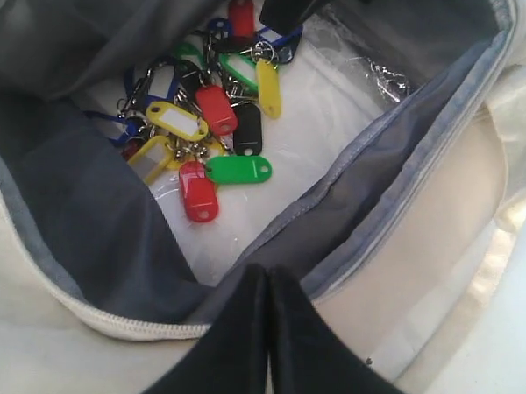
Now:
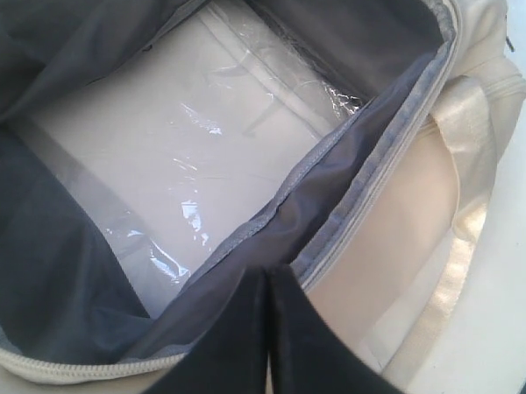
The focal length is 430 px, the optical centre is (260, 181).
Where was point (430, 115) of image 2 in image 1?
[484, 102]
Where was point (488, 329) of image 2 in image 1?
[524, 321]
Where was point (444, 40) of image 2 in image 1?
[500, 29]
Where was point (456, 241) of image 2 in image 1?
[497, 231]
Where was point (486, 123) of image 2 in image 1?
out of view
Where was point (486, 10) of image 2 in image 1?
out of view
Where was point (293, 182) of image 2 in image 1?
[344, 164]
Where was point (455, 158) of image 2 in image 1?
[506, 147]
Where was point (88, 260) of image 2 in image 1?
[149, 228]
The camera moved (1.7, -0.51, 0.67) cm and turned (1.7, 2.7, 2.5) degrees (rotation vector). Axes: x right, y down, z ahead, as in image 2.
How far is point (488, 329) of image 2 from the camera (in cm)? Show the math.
Same point in image 1: (524, 321)
Lens distortion: small
Corrected for the turn = (524, 321) rotated by (-1.7, -2.7, -2.5) degrees = (505, 320)
Disparity in x = 505 - 488 = 17 px
Pixels from centre = 505 - 260 = 245 px
Depth = (focal length * move right - pixels from centre * move ahead) / disparity = (430 * 1.7 - 245 * 0.67) / 17 = (731 - 164.15) / 17 = 566.85 / 17 = 33.3 cm
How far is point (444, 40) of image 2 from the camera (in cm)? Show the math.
Same point in image 1: (500, 29)
Lens distortion: small
Corrected for the turn = (500, 29) rotated by (-1.7, -2.7, -2.5) degrees = (466, 37)
Disparity in x = 466 - 444 = 22 px
Pixels from centre = 466 - 260 = 206 px
Depth = (focal length * move right - pixels from centre * move ahead) / disparity = (430 * 1.7 - 206 * 0.67) / 22 = (731 - 138.02) / 22 = 592.98 / 22 = 27.0 cm
